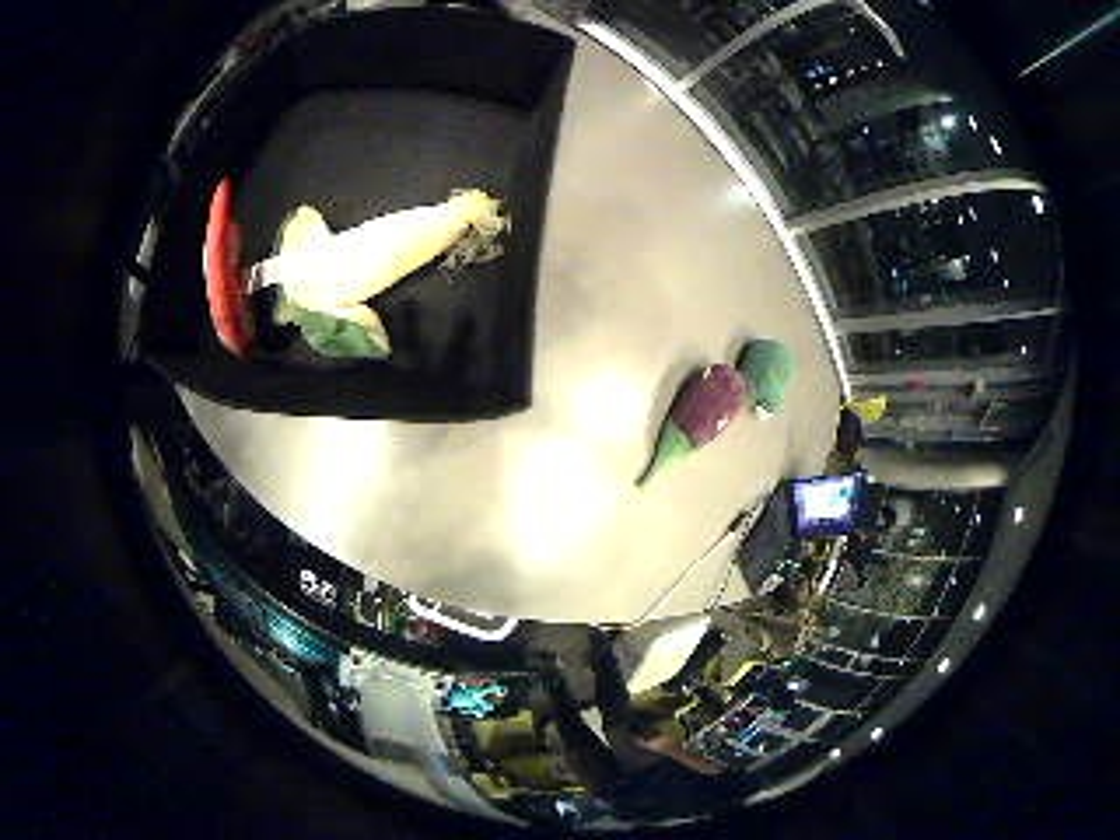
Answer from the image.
(1) The purple eggplant toy — how wide is it in reality?
A) 3 centimeters
B) 6 centimeters
C) 1 centimeter
D) 13 centimeters
Solution: B
(2) Estimate the distance from the camera to the purple eggplant toy.
A) 58 centimeters
B) 102 centimeters
C) 33 centimeters
D) 19 centimeters
Solution: C
